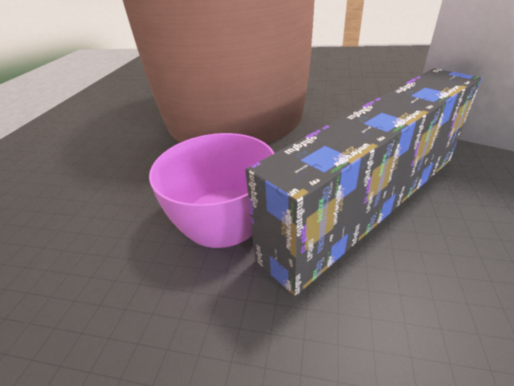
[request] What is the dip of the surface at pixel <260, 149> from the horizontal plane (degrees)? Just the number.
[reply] 87
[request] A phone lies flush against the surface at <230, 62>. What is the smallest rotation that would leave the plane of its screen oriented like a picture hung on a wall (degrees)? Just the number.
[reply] 2
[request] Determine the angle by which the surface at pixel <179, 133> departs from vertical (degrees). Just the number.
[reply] 8
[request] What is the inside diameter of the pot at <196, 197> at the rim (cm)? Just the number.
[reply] 10.0
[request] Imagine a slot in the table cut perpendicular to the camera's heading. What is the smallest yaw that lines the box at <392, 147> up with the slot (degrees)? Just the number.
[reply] 41
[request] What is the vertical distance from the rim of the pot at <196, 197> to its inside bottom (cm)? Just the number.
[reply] 5.8
